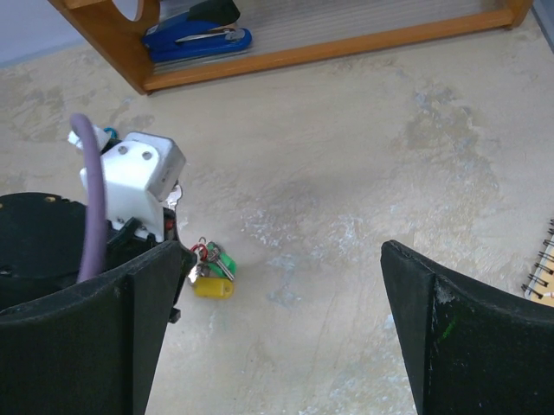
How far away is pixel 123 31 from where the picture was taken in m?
0.434

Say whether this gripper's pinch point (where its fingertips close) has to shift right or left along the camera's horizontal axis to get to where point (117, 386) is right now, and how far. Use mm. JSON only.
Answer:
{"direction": "left", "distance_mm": 45}

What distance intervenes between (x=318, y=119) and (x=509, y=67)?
22.7cm

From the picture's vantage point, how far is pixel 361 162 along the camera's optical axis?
0.393m

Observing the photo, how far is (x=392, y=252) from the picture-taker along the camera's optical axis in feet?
0.446

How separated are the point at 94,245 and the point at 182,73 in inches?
14.48

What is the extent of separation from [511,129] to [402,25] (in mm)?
190

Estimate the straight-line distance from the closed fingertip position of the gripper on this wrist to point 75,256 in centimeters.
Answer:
9.5

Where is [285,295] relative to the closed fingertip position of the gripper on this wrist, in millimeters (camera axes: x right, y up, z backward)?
(4, -74, -216)

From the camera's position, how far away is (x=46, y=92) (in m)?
0.540

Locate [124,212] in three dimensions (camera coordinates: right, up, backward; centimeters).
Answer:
(-11.3, 0.0, -24.2)

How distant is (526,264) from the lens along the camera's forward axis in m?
0.326

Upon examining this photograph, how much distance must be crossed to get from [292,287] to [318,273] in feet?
0.104

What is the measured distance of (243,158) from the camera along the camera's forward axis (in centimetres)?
42.7

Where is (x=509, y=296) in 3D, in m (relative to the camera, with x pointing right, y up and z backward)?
(0.057, -0.021, -0.084)

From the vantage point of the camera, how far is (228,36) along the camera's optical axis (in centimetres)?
46.3

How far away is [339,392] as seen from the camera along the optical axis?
12.87 inches

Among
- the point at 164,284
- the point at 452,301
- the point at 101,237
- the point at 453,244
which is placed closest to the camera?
the point at 452,301

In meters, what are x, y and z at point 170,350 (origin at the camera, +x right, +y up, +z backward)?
(-0.125, -0.153, -0.374)

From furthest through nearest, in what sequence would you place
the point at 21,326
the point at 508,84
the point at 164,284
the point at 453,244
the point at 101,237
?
the point at 508,84, the point at 453,244, the point at 101,237, the point at 164,284, the point at 21,326

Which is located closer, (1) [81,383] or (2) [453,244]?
(1) [81,383]

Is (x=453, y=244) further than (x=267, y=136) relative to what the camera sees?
No

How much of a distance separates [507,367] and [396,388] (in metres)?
0.293

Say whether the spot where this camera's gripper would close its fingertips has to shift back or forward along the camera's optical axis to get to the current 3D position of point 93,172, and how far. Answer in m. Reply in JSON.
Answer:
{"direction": "forward", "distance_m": 0.036}

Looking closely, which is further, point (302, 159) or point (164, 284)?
point (302, 159)

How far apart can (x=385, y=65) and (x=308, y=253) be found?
0.841 ft

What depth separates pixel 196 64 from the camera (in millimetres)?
483
